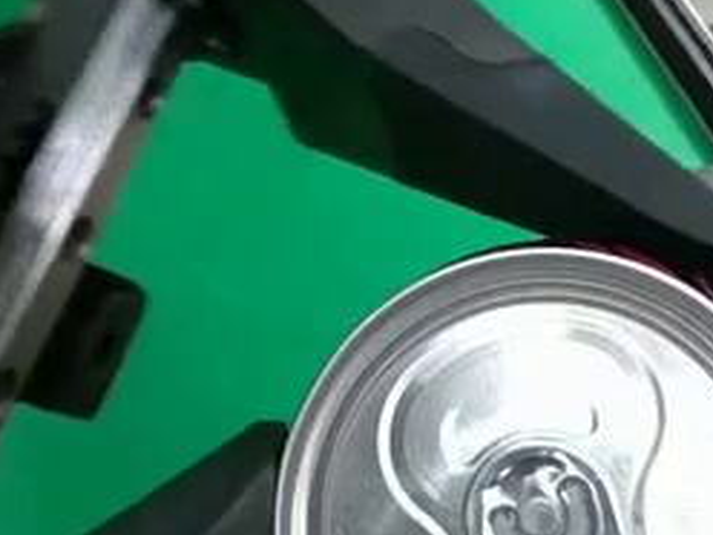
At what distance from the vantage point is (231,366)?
0.36 metres

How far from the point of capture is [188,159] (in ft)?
1.36

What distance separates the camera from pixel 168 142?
16.53 inches

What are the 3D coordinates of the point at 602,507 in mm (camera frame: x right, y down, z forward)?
(23, 22, 83)

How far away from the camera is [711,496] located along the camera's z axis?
0.08 m

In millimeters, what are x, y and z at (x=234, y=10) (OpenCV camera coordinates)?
(-13, -29, 112)

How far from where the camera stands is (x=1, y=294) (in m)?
0.11

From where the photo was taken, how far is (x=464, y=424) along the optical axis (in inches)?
3.51

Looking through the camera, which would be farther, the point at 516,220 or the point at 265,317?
the point at 265,317

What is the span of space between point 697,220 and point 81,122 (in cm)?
7.2

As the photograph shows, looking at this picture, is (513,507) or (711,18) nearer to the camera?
(513,507)

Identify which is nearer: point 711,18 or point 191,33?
point 191,33

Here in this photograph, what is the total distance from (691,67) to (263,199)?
22.9 cm

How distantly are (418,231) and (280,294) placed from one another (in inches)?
2.62

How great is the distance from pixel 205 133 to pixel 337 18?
33.0 centimetres

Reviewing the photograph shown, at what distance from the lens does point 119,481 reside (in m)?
0.33

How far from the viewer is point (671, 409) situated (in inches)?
3.32

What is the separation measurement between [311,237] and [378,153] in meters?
0.28

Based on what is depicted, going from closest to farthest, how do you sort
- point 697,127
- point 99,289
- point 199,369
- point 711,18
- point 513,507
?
1. point 513,507
2. point 99,289
3. point 199,369
4. point 697,127
5. point 711,18

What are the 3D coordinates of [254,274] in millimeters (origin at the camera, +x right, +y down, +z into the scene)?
(-39, 3, 385)

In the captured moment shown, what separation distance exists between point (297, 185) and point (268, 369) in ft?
0.30

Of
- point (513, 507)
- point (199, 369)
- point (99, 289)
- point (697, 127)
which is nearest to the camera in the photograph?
point (513, 507)

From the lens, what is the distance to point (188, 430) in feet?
1.13
